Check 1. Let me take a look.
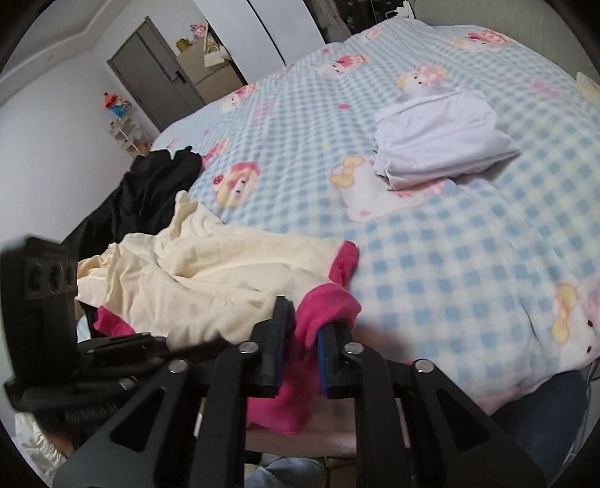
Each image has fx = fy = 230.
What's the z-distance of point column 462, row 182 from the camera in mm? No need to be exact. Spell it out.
two hundred fifty-seven millimetres
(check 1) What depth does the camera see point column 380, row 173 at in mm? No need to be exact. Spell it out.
three hundred seventeen millimetres
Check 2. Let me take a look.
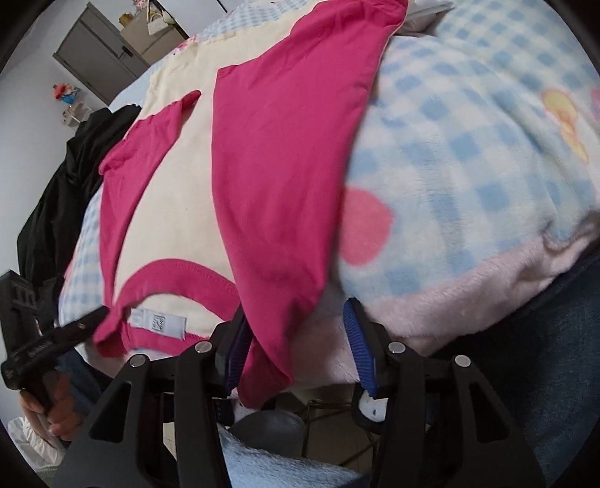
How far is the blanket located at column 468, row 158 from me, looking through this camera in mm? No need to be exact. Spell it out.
ninety-six millimetres
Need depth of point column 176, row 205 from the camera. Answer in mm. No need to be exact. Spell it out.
one hundred ninety-one millimetres
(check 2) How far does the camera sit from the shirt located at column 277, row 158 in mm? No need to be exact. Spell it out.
one hundred forty-two millimetres
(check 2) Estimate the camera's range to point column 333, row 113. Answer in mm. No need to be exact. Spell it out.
one hundred thirty-seven millimetres
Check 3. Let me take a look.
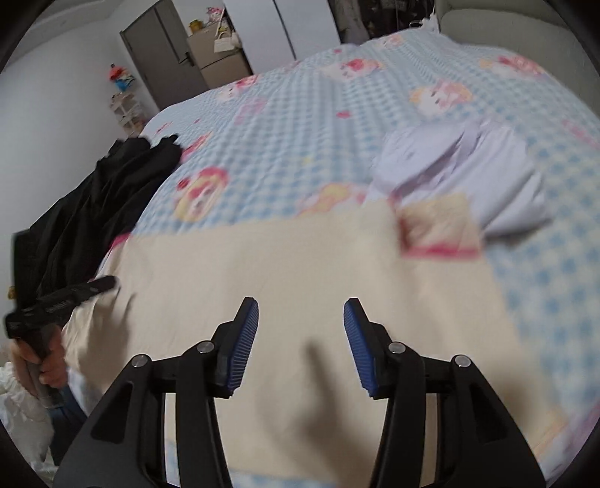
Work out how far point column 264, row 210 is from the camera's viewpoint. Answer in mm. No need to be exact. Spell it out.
three hundred six millimetres
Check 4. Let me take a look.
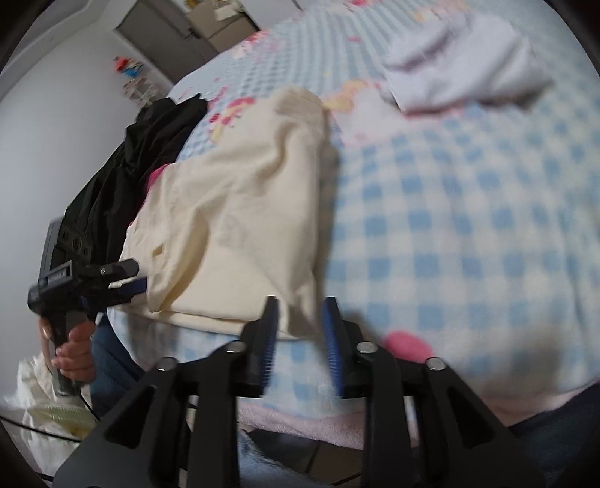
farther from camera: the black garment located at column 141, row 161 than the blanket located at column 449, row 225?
yes
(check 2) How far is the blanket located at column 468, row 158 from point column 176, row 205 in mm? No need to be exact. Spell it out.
two hundred twenty-nine millimetres
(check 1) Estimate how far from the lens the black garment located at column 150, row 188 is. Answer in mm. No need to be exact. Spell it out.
five hundred fifty-one millimetres
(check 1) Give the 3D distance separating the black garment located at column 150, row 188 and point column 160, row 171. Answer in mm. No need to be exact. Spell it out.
sixty-five millimetres
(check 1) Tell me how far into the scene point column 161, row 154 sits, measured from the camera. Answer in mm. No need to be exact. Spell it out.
six hundred forty-one millimetres
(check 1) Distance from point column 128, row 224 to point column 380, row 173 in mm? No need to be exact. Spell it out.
six hundred thirty-six millimetres
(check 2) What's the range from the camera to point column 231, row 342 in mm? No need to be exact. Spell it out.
eighty-one millimetres
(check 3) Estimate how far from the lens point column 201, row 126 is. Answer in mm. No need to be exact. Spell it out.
seven hundred sixty-eight millimetres
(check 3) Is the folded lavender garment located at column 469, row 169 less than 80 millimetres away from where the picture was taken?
no
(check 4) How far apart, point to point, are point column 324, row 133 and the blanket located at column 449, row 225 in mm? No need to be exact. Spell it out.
one hundred seventy millimetres
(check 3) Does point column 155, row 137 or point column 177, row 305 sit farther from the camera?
point column 155, row 137
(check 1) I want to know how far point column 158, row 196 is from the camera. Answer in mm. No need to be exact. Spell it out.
five hundred fifty-four millimetres
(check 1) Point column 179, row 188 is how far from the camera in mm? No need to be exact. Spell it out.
five hundred seventy-six millimetres
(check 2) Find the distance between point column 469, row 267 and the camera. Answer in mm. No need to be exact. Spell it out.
eighty-eight millimetres
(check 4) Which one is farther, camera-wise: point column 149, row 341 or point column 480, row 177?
point column 149, row 341
